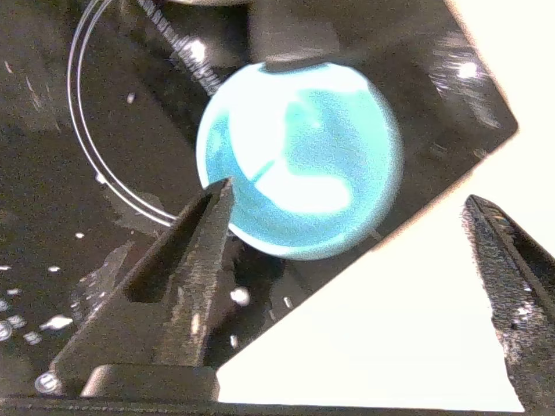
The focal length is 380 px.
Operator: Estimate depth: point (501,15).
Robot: 270 millimeters.
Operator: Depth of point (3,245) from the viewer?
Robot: 271 millimeters.
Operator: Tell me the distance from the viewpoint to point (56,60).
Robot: 262 millimeters.
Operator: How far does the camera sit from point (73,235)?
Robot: 272 millimeters.
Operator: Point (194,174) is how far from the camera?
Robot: 270 millimeters.
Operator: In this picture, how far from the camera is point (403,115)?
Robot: 278 millimeters.
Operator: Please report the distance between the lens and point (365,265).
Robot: 295 millimeters.
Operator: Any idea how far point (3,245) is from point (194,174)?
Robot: 137 millimeters.
